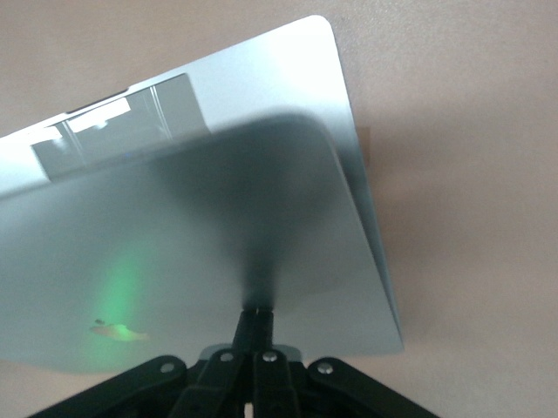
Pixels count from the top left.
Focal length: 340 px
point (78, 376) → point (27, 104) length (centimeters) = 24.7
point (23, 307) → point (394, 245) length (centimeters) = 22.9
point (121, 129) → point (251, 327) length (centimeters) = 15.8
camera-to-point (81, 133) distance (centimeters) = 22.7
